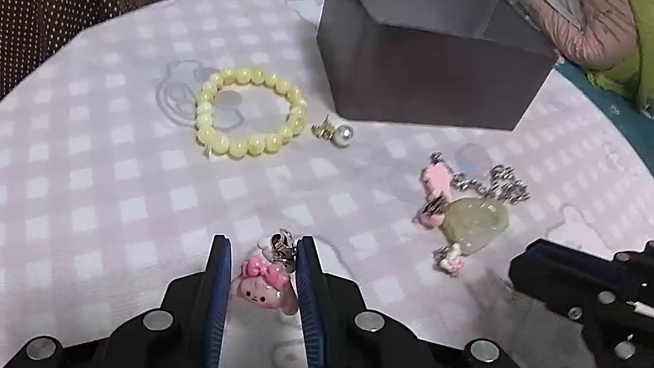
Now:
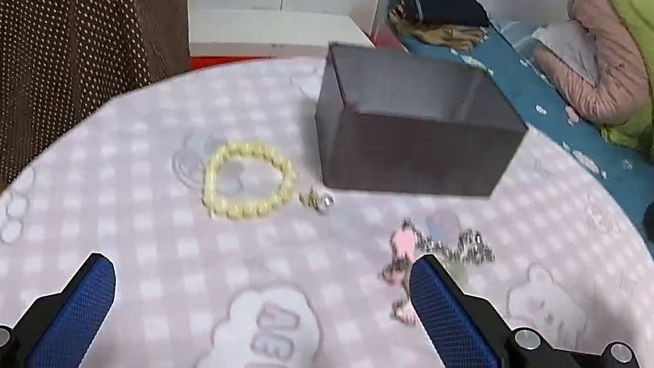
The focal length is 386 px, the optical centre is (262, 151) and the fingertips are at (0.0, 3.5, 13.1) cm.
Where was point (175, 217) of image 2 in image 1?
[165, 161]
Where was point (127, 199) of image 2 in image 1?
[104, 144]
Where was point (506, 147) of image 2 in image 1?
[537, 72]
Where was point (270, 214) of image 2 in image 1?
[281, 151]
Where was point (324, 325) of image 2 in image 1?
[360, 283]
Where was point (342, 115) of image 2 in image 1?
[363, 29]
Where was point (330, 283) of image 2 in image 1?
[361, 231]
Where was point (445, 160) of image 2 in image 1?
[475, 84]
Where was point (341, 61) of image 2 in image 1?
out of view
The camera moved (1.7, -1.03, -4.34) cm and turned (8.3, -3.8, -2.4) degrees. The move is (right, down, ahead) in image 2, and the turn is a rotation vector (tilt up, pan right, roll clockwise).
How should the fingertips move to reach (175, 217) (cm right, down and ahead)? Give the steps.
Same point in image 1: (165, 161)
Lens distortion: small
Without the rotation = (165, 161) rotated by (-8.3, 3.8, 2.4) degrees = (189, 213)
Parallax in x = 189 - 175 = 14 px
Pixels from centre = 189 - 262 = -73 px
Depth = (focal length * move right - pixels from centre * move ahead) / parallax = (386 * 1.7 - (-73) * (-4.34)) / 14 = (656.2 - 316.82) / 14 = 339.38 / 14 = 24.2 cm
Right of the camera: about -5.6 cm
Down from the camera: about 4.3 cm
From the fingertips = (right, down, depth) - fingertips = (-5.6, 4.3, 24.2) - (0.0, 3.5, 13.1) = (-5.6, 0.8, 11.1) cm
Would closing now pinch that exact spot? no
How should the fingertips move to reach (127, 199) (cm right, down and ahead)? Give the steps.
Same point in image 1: (104, 144)
Lens distortion: small
Without the rotation = (104, 144) rotated by (-8.3, 3.8, 2.4) degrees = (132, 194)
Parallax in x = 132 - 127 = 5 px, too small to triangulate
Depth by eye: about 23.9 cm
Right of the camera: about -8.8 cm
Down from the camera: about 3.1 cm
From the fingertips = (right, down, depth) - fingertips = (-8.8, 3.1, 23.9) - (0.0, 3.5, 13.1) = (-8.8, -0.4, 10.8) cm
Would closing now pinch that exact spot? no
